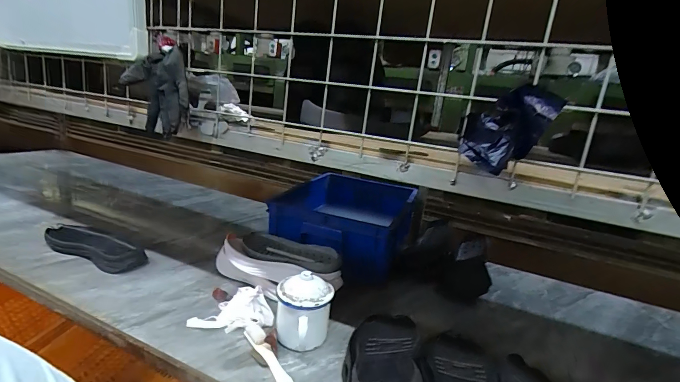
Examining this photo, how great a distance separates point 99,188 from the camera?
4.923 feet

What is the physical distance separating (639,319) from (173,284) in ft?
3.739

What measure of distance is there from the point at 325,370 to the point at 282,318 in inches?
4.59

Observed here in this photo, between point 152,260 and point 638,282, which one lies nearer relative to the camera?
point 152,260

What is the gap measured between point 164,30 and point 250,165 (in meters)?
2.149

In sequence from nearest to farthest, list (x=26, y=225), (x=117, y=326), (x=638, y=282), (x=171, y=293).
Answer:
(x=117, y=326) < (x=171, y=293) < (x=26, y=225) < (x=638, y=282)

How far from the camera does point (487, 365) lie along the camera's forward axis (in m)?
0.586

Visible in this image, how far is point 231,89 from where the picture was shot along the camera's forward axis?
1.231 m

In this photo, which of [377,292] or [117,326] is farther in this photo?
[377,292]

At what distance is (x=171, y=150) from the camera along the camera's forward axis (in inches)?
105.82

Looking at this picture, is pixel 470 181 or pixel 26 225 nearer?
pixel 470 181

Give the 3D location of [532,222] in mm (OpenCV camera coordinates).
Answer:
(1112, 184, 2024)

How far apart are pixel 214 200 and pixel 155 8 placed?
3.010 feet

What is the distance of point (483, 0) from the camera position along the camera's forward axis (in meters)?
0.419

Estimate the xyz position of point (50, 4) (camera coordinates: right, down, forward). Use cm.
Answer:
(-55.5, -35.8, 67.0)

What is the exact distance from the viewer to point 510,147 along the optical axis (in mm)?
402

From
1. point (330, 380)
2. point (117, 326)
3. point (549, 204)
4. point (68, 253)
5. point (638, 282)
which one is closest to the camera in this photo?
point (549, 204)

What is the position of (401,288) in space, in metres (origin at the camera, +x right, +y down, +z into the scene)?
(0.157, 0.252, 0.900)

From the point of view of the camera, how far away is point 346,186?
1254 mm

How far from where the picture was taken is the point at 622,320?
2.844 ft

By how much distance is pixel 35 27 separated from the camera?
2.314 feet

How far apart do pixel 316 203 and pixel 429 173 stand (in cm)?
80.9

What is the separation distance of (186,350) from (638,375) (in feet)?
2.778
